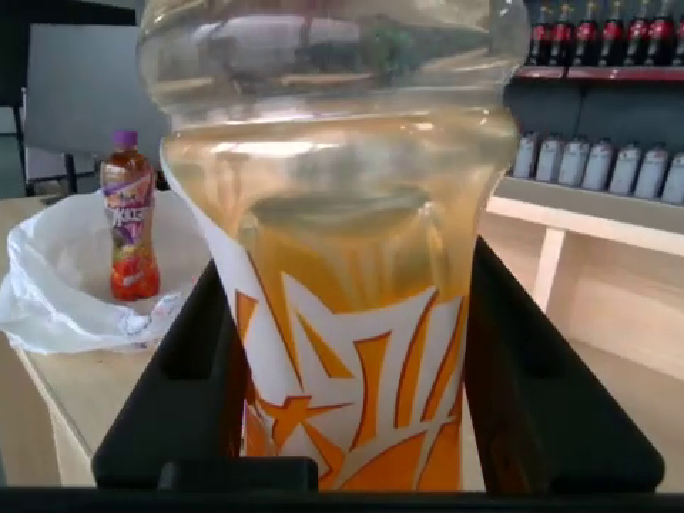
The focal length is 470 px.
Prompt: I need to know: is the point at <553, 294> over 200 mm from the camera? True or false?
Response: true

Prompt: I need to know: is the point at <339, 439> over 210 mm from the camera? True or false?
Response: false

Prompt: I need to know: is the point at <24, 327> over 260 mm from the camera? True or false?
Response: true

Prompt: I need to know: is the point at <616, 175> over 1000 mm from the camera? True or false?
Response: true

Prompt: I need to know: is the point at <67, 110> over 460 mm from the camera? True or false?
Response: true

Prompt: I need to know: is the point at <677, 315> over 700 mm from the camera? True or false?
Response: false

